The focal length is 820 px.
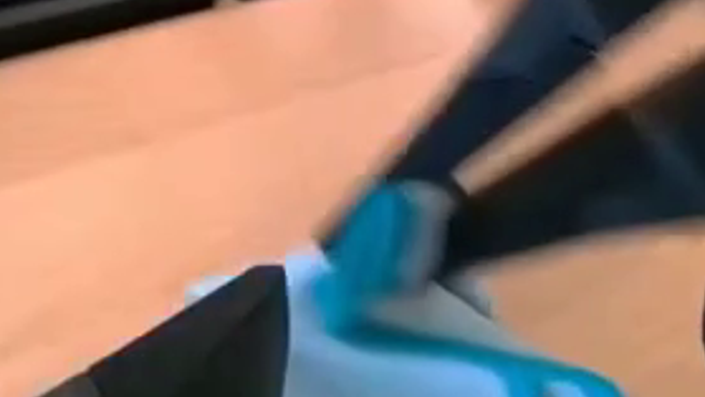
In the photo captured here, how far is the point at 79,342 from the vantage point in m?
0.194

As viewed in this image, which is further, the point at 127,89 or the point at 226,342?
the point at 127,89

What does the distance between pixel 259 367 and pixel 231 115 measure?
15.8 cm

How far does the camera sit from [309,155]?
23.7 cm

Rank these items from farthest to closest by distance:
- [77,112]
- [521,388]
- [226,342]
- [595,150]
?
[77,112], [521,388], [595,150], [226,342]

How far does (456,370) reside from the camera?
0.658 ft

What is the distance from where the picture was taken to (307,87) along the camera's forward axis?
0.254 metres

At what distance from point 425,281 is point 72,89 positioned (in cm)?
15.5

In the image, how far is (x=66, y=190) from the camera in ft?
0.723

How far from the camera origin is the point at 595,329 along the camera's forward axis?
0.211 m

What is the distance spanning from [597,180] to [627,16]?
0.076ft

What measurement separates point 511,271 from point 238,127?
8.8 cm

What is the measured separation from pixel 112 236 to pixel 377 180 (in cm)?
11.0

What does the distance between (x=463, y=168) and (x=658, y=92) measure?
3.0 centimetres

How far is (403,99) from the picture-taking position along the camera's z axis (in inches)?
10.08

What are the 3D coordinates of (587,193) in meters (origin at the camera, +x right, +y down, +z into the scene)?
(0.033, -0.001, 0.115)

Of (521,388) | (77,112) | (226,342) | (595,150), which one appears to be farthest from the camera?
(77,112)

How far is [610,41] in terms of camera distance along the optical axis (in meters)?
0.108

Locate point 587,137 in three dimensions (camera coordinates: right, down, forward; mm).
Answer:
(33, -8, 113)

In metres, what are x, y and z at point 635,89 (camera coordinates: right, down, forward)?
(0.039, -0.015, 0.110)

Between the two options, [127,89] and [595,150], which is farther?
[127,89]

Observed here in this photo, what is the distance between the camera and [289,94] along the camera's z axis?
25.1 cm

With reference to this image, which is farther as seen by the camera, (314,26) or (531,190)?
(314,26)
